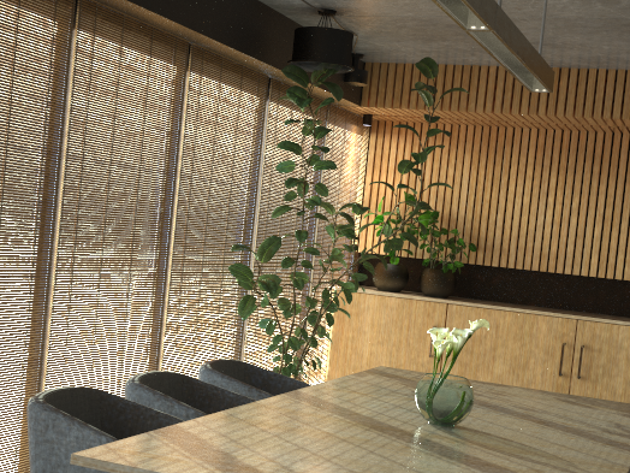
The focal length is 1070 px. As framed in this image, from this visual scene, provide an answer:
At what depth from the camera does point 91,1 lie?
6.37 meters

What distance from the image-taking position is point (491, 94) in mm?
10038

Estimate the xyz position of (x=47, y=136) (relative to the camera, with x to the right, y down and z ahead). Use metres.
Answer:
(-1.54, -0.57, 6.05)

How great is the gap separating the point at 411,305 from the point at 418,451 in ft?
20.4

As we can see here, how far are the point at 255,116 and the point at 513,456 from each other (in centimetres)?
487

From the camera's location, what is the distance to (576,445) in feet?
17.0

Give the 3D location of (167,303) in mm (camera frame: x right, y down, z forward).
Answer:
(-1063, 486, 7622)

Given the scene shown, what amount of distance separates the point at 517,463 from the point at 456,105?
6000mm

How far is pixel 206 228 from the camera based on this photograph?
8090mm

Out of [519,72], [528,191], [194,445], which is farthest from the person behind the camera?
[528,191]

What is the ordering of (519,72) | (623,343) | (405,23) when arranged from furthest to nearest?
(623,343), (405,23), (519,72)

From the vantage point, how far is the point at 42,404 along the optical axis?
189 inches

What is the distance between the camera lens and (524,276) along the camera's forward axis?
1121cm

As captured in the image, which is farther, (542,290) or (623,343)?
(542,290)

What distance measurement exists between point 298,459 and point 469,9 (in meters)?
2.16

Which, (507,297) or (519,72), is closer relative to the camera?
(519,72)

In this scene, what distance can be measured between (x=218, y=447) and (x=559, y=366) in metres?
6.63

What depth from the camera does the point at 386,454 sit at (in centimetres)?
447

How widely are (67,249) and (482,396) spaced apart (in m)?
2.66

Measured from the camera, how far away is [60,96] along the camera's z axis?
20.1ft

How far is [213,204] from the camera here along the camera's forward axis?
818 centimetres

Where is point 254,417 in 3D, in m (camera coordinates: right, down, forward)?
(-0.29, 0.85, 4.99)

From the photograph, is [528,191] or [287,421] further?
[528,191]
